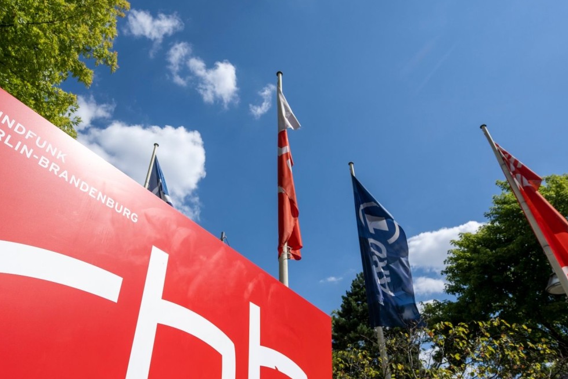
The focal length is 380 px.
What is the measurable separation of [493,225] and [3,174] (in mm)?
22143

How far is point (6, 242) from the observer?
182cm

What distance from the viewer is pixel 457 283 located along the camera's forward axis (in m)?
19.6

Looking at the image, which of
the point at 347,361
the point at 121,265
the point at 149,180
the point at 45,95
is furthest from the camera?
the point at 347,361

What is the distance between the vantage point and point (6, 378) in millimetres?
1612

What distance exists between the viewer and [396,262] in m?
8.89

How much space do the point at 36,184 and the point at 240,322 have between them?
1.84m

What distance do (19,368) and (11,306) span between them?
0.29 meters

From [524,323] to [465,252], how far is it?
4.93 m

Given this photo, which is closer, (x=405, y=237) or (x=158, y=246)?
(x=158, y=246)

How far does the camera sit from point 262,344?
10.6 feet

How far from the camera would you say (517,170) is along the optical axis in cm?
903

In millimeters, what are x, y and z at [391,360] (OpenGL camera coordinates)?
(2523, -4074, -8990)

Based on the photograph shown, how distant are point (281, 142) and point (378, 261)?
12.4 ft

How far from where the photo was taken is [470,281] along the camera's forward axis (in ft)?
61.0

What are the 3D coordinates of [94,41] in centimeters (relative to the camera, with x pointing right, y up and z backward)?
(-420, 325, -834)

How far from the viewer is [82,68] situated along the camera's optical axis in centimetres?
810

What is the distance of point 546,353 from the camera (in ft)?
26.9

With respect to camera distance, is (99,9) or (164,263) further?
(99,9)

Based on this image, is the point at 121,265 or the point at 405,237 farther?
the point at 405,237

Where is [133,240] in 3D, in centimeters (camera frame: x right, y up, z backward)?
(-102, -35, -249)

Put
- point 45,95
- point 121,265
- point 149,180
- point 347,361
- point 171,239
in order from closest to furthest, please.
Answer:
point 121,265
point 171,239
point 45,95
point 149,180
point 347,361

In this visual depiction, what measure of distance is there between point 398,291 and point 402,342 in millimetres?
2017
